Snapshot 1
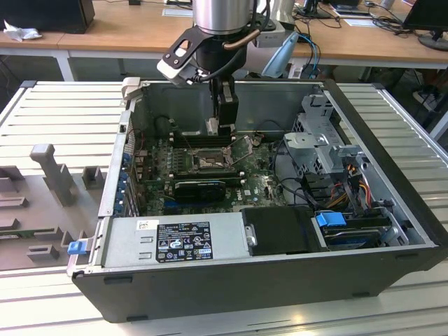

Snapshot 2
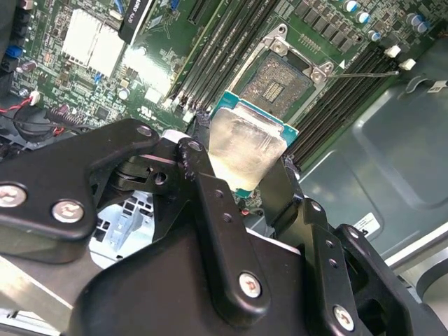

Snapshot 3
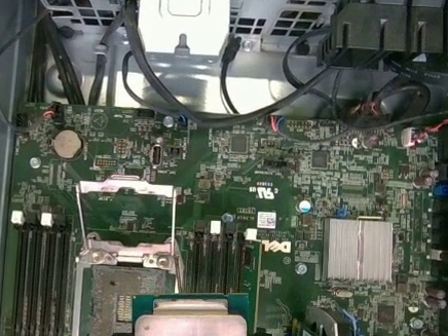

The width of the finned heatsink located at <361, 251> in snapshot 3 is 5cm.
